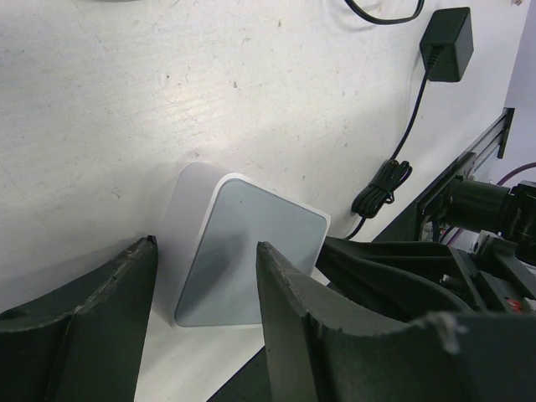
Right now, the black adapter brick at [449, 29] is 27 cm from the gripper tips.
